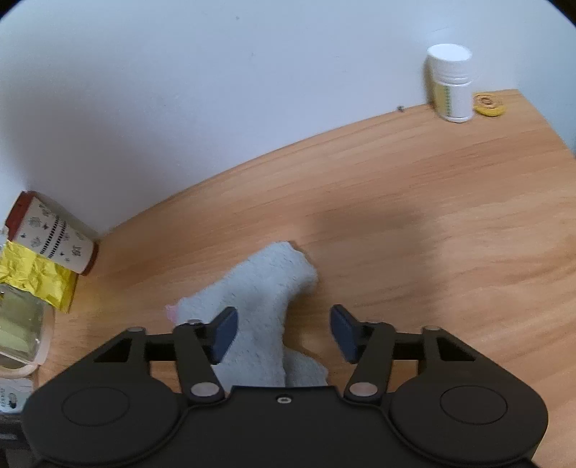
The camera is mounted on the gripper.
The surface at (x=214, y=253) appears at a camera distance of 0.25 m.
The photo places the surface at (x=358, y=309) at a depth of 0.17 m.
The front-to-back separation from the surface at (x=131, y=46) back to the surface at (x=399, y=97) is 0.06 m.
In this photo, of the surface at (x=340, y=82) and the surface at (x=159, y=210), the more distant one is the surface at (x=159, y=210).
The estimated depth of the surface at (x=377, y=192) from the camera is 0.20 m.
